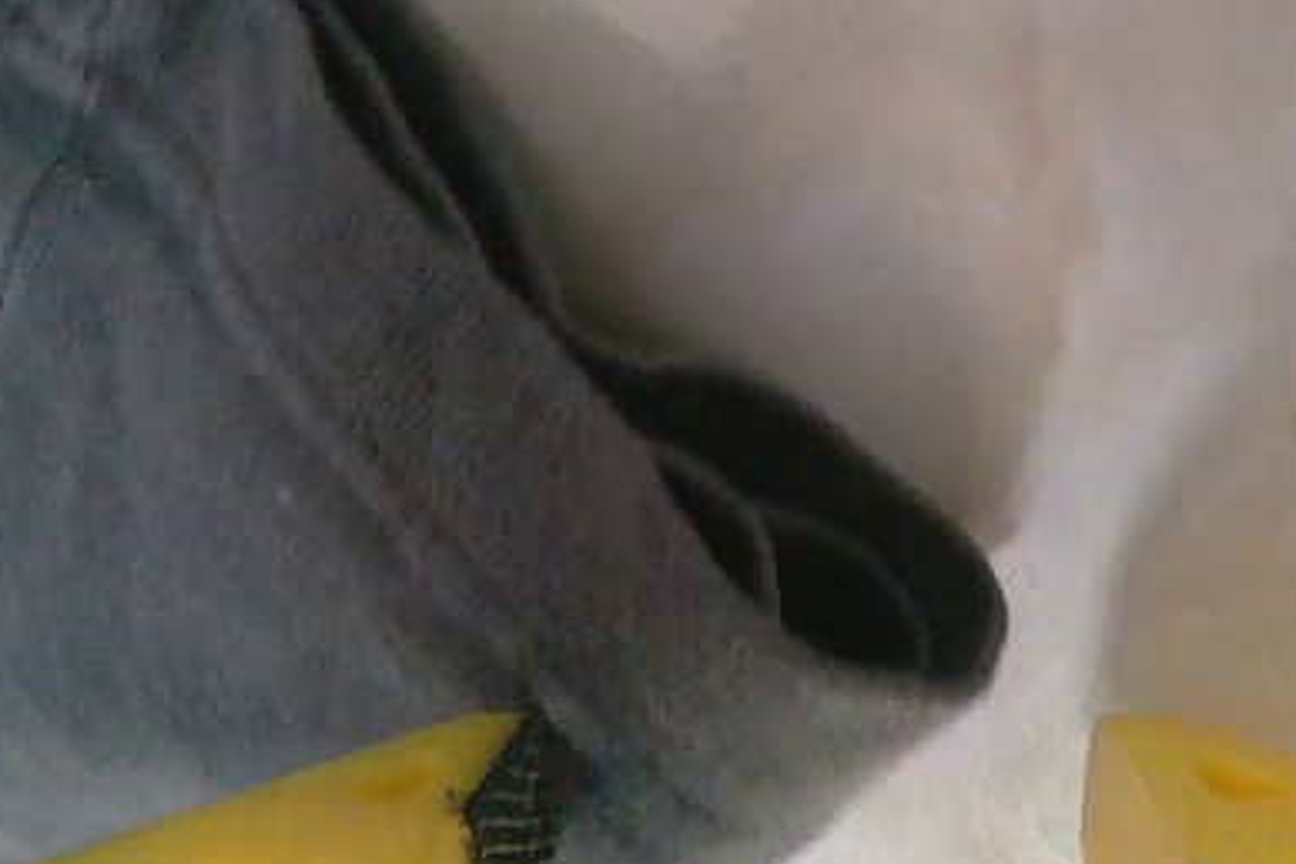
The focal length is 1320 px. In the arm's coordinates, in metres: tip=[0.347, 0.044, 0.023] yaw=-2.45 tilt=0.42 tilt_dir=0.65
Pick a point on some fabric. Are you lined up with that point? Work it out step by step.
Fabric: pixel (172, 470)
Going straight down, the gripper lands at: (840, 738)
Gap right in the picture ~ -0.062 m
Gap up in the picture ~ 0.008 m
Picture right, in the arm's axes = (cos(yaw), sin(yaw)) = (cos(-2.45), sin(-2.45)) = (-0.770, -0.638)
Picture up, in the arm's axes = (-sin(yaw), cos(yaw)) = (0.638, -0.770)
Move = gap right * picture right + gap up * picture up = -0.062 * (-0.770, -0.638) + 0.008 * (0.638, -0.770) = (0.053, 0.033) m
Goal = tip + move = (0.347, 0.044) + (0.053, 0.033) = (0.400, 0.077) m
Distance to move = sqrt(0.053**2 + 0.033**2) = 0.062 m
Lined up (within 0.02 m)? 0.062 >= 0.02, so no
